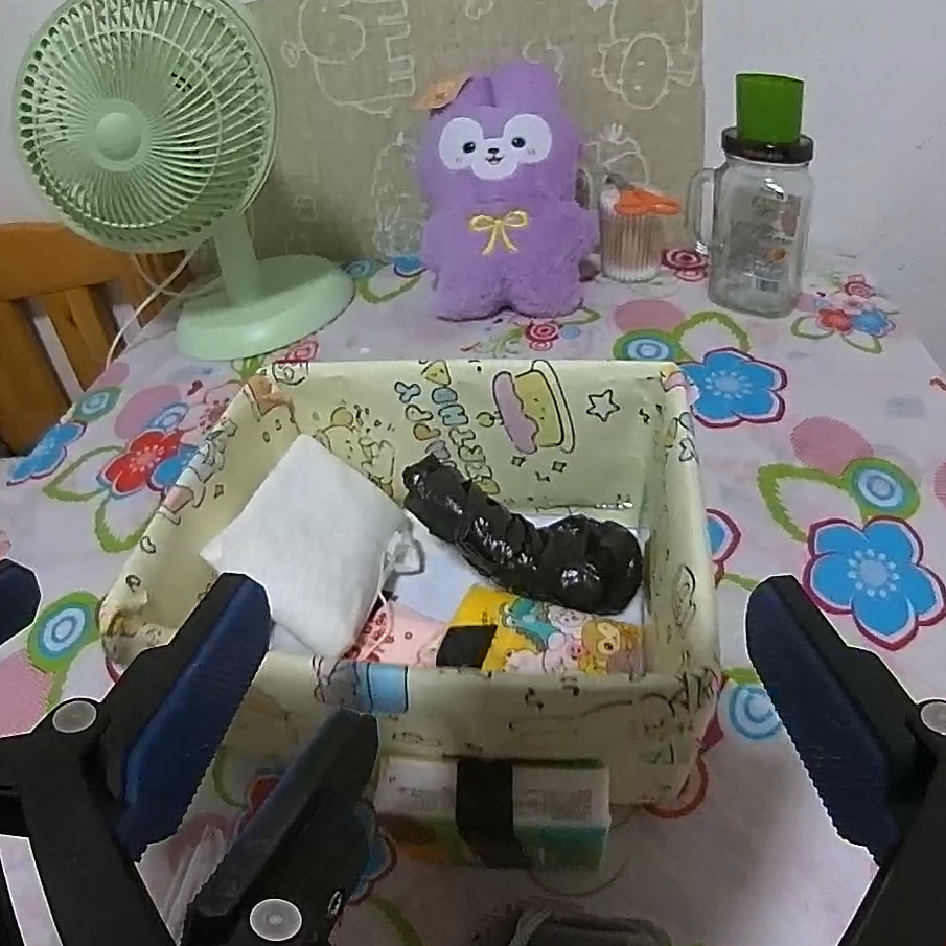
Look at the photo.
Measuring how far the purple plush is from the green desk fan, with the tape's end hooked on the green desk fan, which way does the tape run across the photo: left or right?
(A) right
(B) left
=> (A) right
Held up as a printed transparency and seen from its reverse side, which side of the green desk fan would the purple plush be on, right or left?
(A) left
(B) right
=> (A) left
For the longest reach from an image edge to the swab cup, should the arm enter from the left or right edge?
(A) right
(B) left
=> (B) left
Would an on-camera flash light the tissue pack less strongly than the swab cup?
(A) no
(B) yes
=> (A) no
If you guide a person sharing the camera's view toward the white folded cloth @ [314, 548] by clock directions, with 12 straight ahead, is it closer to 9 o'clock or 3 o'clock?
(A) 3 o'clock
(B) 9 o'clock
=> (B) 9 o'clock
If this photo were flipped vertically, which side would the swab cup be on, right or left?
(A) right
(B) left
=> (A) right
